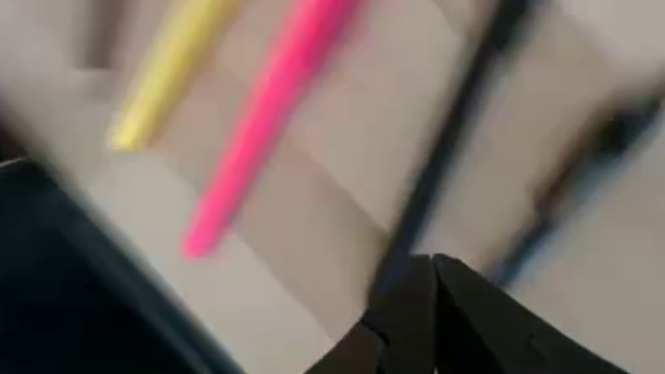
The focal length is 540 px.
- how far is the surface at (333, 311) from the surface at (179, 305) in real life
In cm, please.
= 6.8
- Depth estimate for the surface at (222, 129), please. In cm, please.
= 19.9
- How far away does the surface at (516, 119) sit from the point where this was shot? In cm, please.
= 16.1
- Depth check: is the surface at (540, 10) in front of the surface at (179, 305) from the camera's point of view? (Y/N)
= Y
